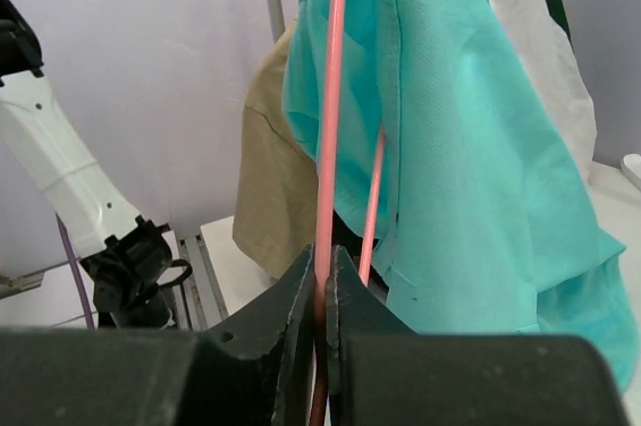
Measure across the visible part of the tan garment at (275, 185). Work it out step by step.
Real span ~ 28.1 cm
Endpoints: (271, 275), (283, 35)
Span in pixels = sqrt((283 - 271)**2 + (275 - 35)**2) = 240 px
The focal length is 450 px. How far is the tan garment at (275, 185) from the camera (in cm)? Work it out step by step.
Distance = focal length * real span / span in pixels = 450 * 28.1 / 240 = 52.7 cm
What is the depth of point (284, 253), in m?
0.534
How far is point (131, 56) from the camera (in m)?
0.721
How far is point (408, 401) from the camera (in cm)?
3.1
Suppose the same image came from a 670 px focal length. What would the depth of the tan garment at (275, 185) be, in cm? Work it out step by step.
Distance = focal length * real span / span in pixels = 670 * 28.1 / 240 = 78.4 cm
